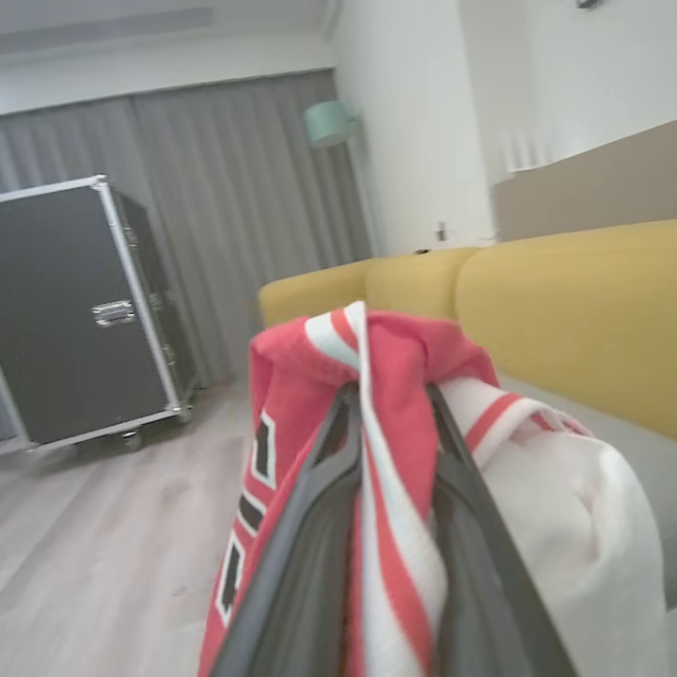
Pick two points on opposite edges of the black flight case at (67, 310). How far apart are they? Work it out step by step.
True span: about 118.6 cm
Endpoints: (27, 189), (109, 435)
Span in the image = sqrt((109 - 27)^2 + (435 - 189)^2) = 259 px
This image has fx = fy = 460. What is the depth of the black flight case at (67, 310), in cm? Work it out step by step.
Distance = focal length * true span / span in the image = 460 * 118.6 / 259 = 210.6 cm
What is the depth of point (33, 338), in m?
2.092
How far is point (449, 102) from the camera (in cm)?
189.2
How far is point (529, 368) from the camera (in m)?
1.229
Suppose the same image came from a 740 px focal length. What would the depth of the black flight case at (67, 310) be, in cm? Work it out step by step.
Distance = focal length * true span / span in the image = 740 * 118.6 / 259 = 338.9 cm
